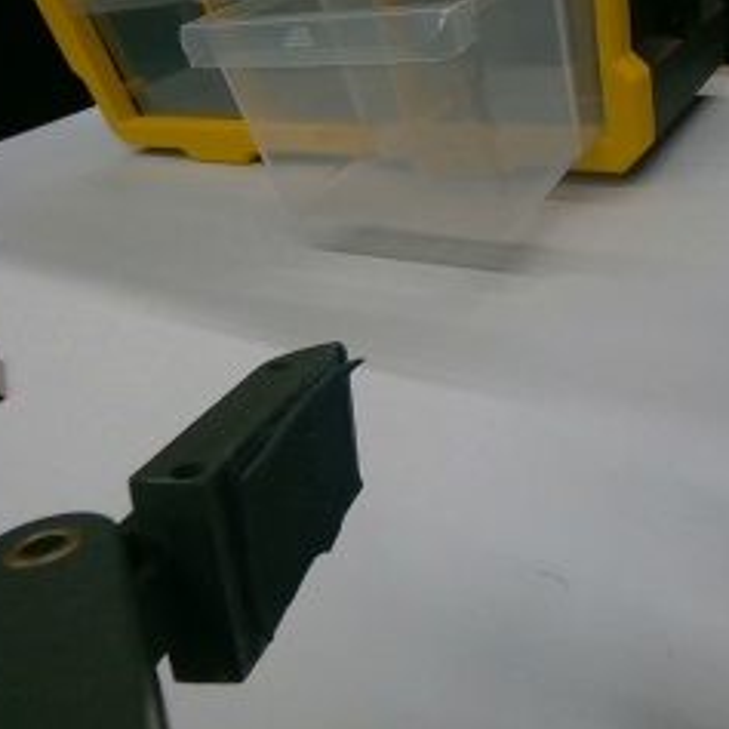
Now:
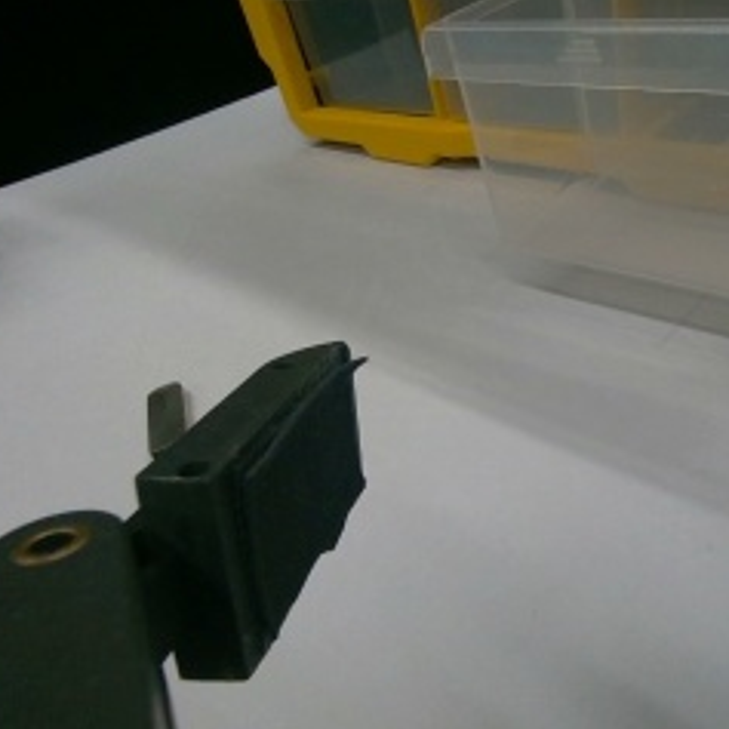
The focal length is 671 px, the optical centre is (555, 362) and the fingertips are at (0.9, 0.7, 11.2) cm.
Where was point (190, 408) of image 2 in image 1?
[4, 376]
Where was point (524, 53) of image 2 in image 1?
[260, 42]
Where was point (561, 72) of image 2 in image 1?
[287, 55]
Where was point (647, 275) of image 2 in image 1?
[403, 223]
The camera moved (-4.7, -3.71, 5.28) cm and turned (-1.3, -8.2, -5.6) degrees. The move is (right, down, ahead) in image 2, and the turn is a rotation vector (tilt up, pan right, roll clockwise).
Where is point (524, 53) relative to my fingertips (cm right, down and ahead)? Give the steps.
Same point in image 1: (260, 42)
Lens distortion: small
Without the rotation = (260, 42) rotated by (1.3, 8.2, 5.6) degrees = (397, 17)
Shift in x = 397 − 524 = -127 px
Pixels from centre = 397 − 555 = -158 px
Depth = (focal length × move right − pixels from centre × move ahead) ÷ shift = (671 × (-4.7) − (-158) × 5.28) ÷ (-127) = (-3153.7 − (-834.24)) ÷ (-127) = -2319.46 ÷ (-127) = 18.3 cm
Right of the camera = (x − centre x) × depth ÷ focal length = (524 − 555) × 18.3 ÷ 671 = -0.8 cm
Down from the camera = (y − centre y) × depth ÷ focal length = (53 − 362) × 18.3 ÷ 671 = -8.4 cm
From the fingertips = (right, down, depth) − fingertips = (-0.8, -8.4, 18.3) − (0.9, 0.7, 11.2) = (-1.7, -9.1, 7.1) cm
Between the fingers? no
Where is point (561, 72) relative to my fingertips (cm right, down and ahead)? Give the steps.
Same point in image 1: (287, 55)
Lens distortion: small
Without the rotation = (287, 55) rotated by (1.3, 8.2, 5.6) degrees = (421, 30)
Shift in x = 421 − 561 = -140 px
Pixels from centre = 421 − 555 = -134 px
Depth = (focal length × move right − pixels from centre × move ahead) ÷ shift = (671 × (-4.7) − (-134) × 5.28) ÷ (-140) = (-3153.7 − (-707.52)) ÷ (-140) = -2446.18 ÷ (-140) = 17.5 cm
Right of the camera = (x − centre x) × depth ÷ focal length = (561 − 555) × 17.5 ÷ 671 = 0.2 cm
Down from the camera = (y − centre y) × depth ÷ focal length = (72 − 362) × 17.5 ÷ 671 = -7.6 cm
From the fingertips = (right, down, depth) − fingertips = (0.2, -7.6, 17.5) − (0.9, 0.7, 11.2) = (-0.7, -8.3, 6.3) cm
Between the fingers? no
